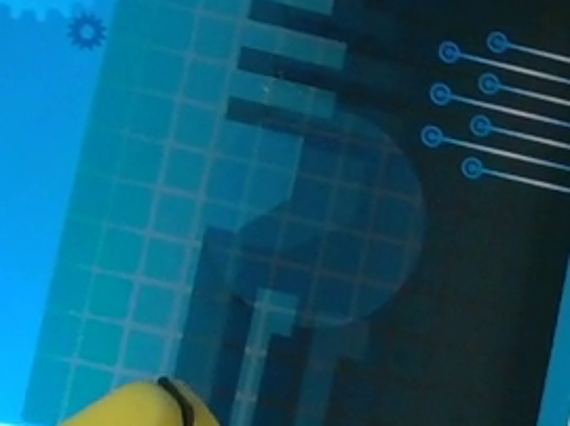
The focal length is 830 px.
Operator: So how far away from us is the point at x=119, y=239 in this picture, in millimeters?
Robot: 666 mm.
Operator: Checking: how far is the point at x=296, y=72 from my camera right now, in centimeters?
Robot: 69.5 cm.
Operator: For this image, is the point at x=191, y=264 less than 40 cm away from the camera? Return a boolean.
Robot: False
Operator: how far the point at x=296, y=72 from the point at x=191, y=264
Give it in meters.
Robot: 0.180 m.
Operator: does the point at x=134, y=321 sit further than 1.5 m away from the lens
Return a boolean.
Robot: False
